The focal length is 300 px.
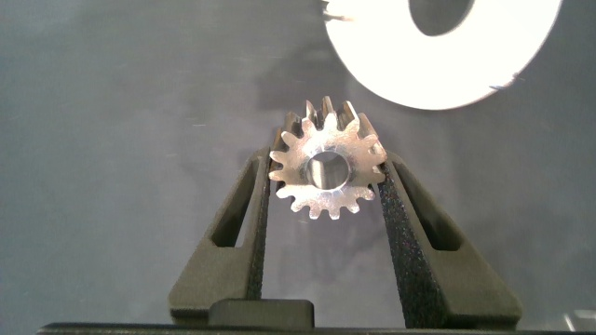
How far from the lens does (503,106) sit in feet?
0.694

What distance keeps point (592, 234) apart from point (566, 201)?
4.1cm

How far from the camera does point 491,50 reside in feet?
0.637

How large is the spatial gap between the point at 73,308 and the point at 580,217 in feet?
1.398

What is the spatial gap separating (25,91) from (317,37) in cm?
20.1

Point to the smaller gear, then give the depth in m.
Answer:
(326, 170), 0.115 m

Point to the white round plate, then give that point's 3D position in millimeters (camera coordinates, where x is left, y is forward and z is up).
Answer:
(447, 65), at (-98, 197, 67)

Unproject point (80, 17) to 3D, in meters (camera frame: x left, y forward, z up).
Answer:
(0.139, 0.191, 0.096)

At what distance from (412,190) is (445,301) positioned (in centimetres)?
4.2

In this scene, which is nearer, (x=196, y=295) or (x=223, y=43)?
(x=196, y=295)

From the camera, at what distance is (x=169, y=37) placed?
0.642 feet

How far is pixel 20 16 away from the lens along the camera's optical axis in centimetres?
19.1

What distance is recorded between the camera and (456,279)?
0.069 meters

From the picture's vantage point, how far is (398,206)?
0.095m

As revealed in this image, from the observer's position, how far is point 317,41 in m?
0.198

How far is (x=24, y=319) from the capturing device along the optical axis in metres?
0.259

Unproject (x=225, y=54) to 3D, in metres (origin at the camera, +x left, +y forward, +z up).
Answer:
(0.048, 0.199, 0.075)

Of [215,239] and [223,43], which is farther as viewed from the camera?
[223,43]

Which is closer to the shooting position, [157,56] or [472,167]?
[157,56]
